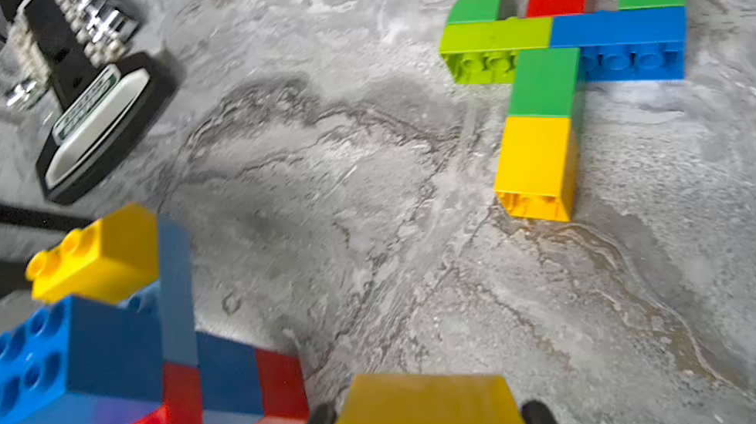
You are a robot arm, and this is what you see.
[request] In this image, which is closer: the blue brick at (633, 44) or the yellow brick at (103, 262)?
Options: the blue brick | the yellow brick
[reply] the yellow brick
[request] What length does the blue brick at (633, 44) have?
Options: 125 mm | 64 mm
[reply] 64 mm
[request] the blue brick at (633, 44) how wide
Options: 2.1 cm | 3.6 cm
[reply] 3.6 cm
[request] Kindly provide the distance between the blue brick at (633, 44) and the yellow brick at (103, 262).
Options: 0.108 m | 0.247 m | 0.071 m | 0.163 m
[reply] 0.247 m
